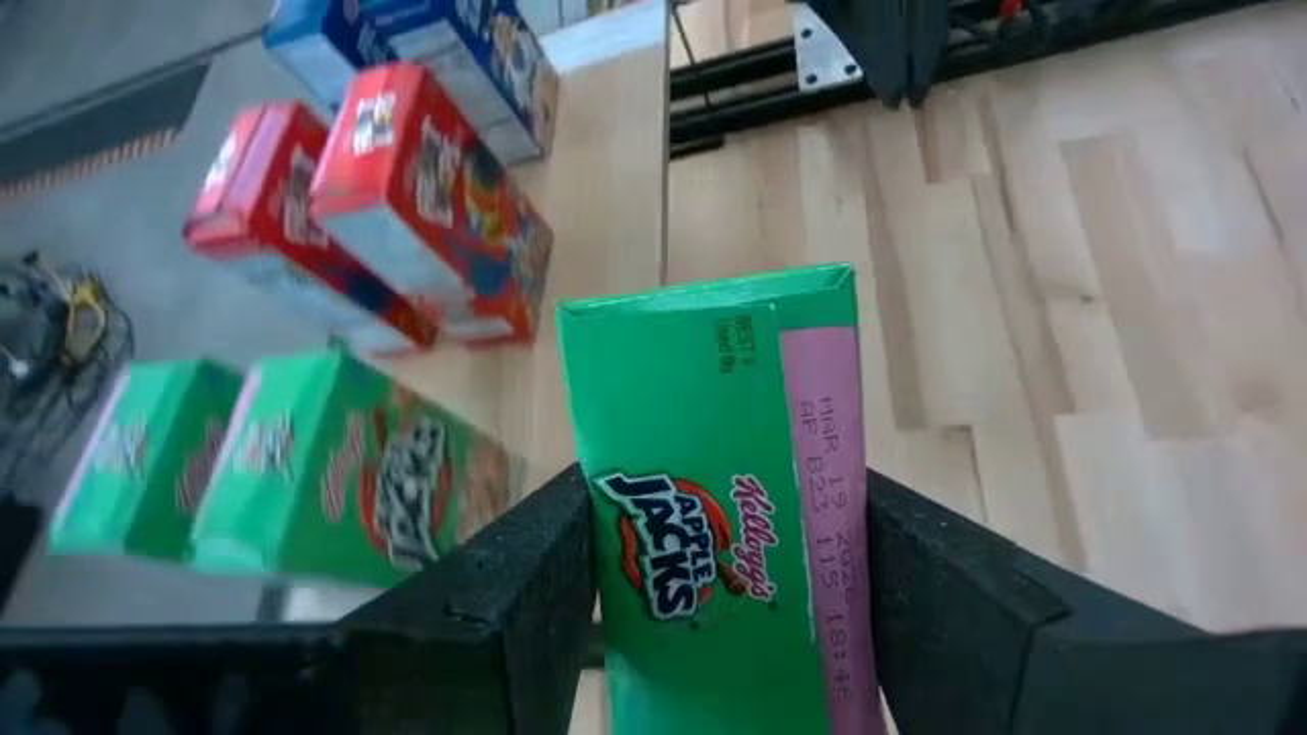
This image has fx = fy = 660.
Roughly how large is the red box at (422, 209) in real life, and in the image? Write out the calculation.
True size ≈ 13.2 cm
Edge pixels: (341, 106), (525, 340)
Apparent size = √((525 - 341)² + (340 - 106)²) = 298 px
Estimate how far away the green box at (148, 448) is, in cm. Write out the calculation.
True size ≈ 6.8 cm
Edge pixels: (115, 551), (176, 363)
Apparent size = √((176 - 115)² + (551 - 363)²) = 198 px
Depth = focal length × true size / apparent size = 660 × 6.8 / 198 = 22.7 cm
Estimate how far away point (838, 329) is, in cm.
8.9
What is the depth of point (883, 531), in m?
0.09
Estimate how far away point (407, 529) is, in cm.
24.0
